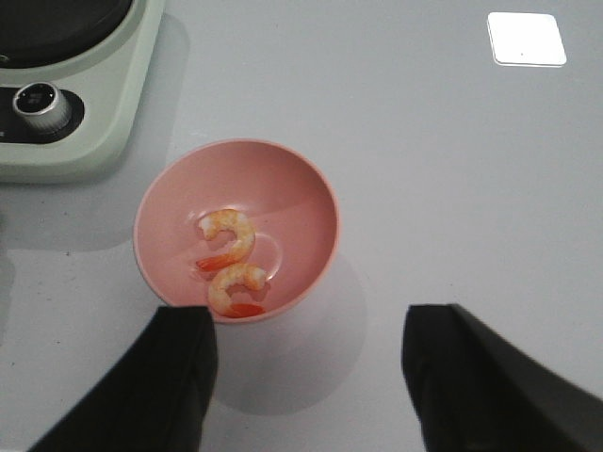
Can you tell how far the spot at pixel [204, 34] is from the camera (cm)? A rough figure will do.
Relative to the camera, the spot at pixel [204, 34] sits at a depth of 47 centimeters.
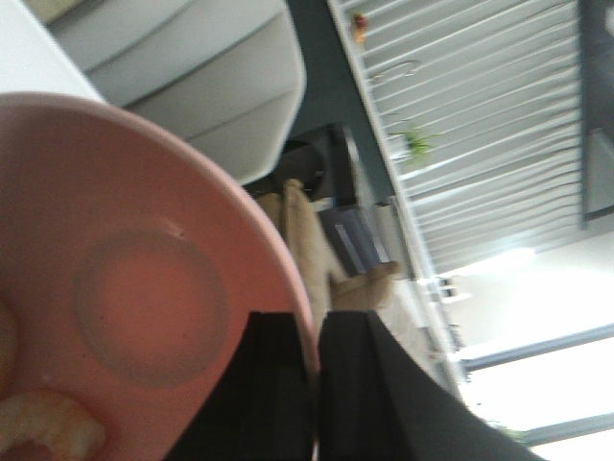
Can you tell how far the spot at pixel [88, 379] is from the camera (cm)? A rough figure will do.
Relative to the camera, the spot at pixel [88, 379] sits at a depth of 18 centimeters.
